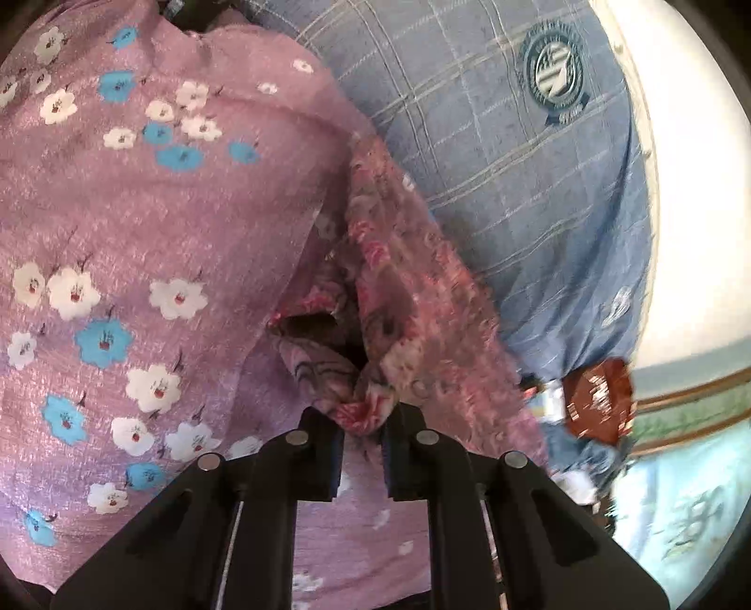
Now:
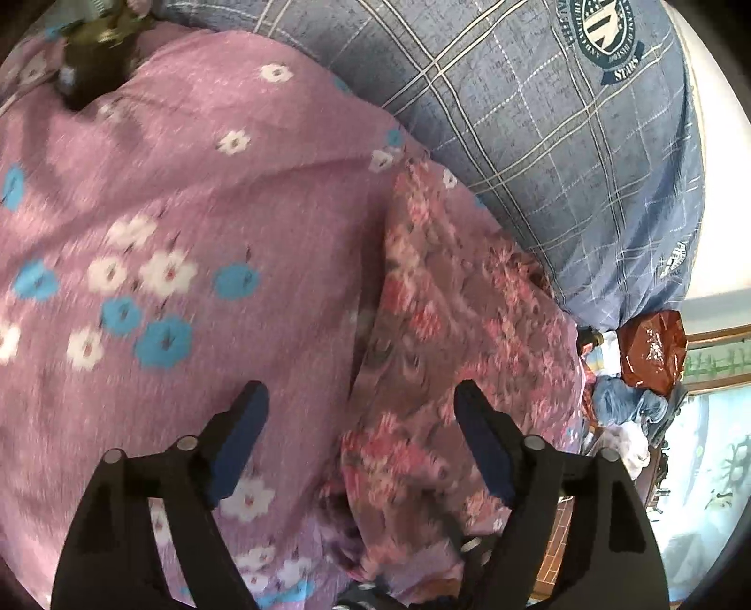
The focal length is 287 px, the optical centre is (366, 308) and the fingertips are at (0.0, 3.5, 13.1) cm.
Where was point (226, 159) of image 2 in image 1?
[259, 93]
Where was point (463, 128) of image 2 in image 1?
[425, 147]
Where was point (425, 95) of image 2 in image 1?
[401, 114]
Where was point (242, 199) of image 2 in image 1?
[263, 117]
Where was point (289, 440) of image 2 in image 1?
[238, 265]
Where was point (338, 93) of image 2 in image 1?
[340, 93]
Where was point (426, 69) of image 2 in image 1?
[406, 95]
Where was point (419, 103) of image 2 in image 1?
[395, 121]
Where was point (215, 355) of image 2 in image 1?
[211, 178]
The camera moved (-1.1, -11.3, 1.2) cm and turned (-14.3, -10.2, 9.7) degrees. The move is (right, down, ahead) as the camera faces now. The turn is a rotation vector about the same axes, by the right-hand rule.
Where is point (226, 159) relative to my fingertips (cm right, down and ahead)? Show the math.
In image 1: (259, 93)
Lens distortion: too large to triangulate
Depth ≈ 12.6 cm
Right of the camera ≈ -7.6 cm
Down from the camera ≈ -8.0 cm
From the fingertips = (right, down, depth) − fingertips = (-7.6, -8.0, 12.6) − (0.0, 3.5, 13.1) = (-7.6, -11.5, -0.5) cm
Is that point where the fingertips would close? no
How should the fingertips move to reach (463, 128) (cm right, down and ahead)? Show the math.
In image 1: (425, 147)
Lens distortion: large, but it mostly cancels out here
Without the rotation = (425, 147) rotated by (14.3, 10.2, -9.7) degrees = (457, 6)
Shift in y = 6 − 128 = -122 px
Pixels from centre = 6 − 308 = -302 px
Depth = (focal length × move down − pixels from centre × move ahead) ÷ shift = (287 × (-11.3) − (-302) × 1.2) ÷ (-122) = (-3243.1 − (-362.4)) ÷ (-122) = -2880.7 ÷ (-122) = 23.6 cm
Right of the camera ≈ 9.8 cm
Down from the camera ≈ -18.2 cm
From the fingertips = (right, down, depth) − fingertips = (9.8, -18.2, 23.6) − (0.0, 3.5, 13.1) = (9.8, -21.7, 10.5) cm
Is that point where the fingertips would close? no
